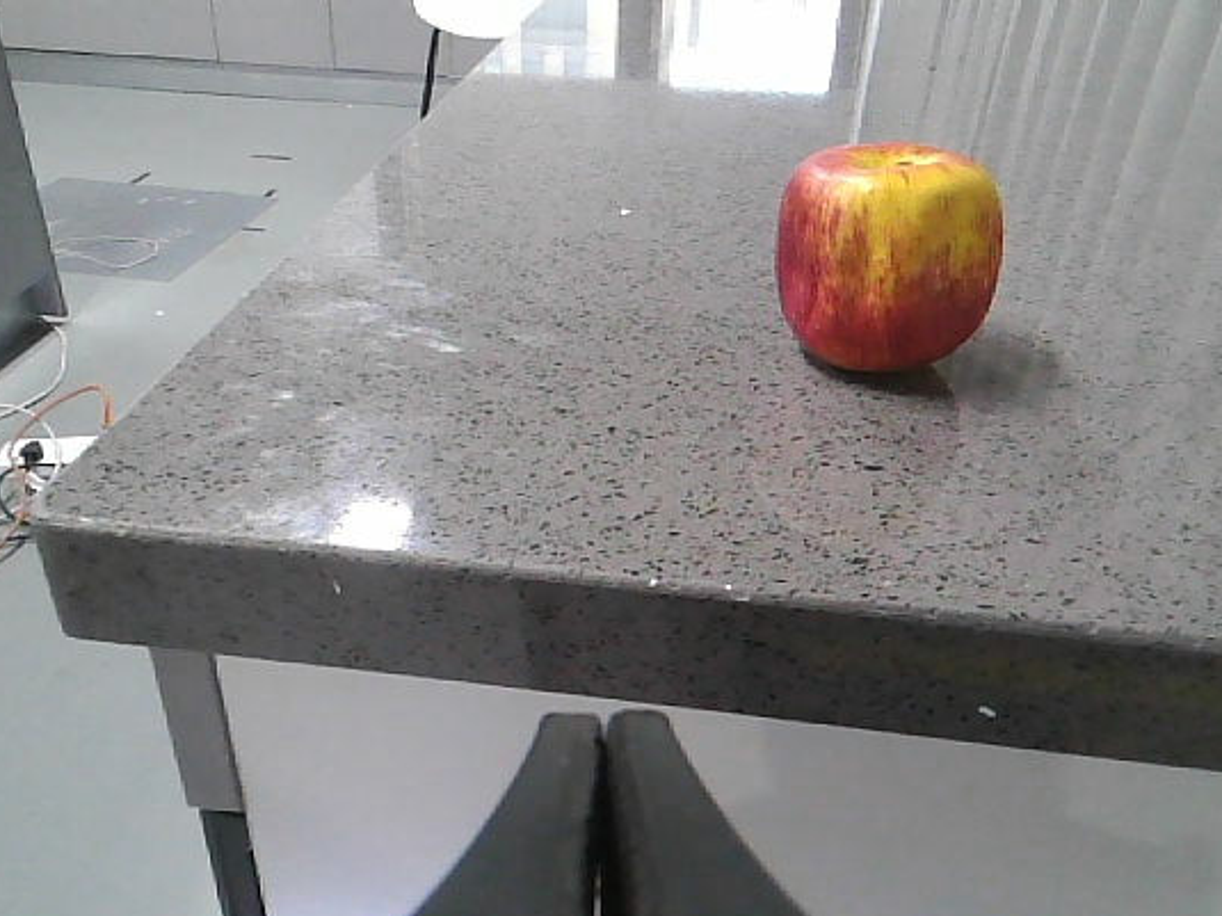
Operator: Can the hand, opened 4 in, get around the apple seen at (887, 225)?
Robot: yes
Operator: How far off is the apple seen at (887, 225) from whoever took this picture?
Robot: Close to 33.7 cm.
